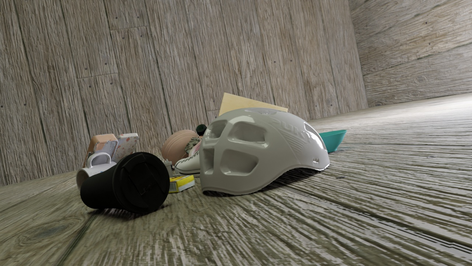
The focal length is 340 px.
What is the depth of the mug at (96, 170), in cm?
97.7
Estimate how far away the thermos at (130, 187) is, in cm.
65.2
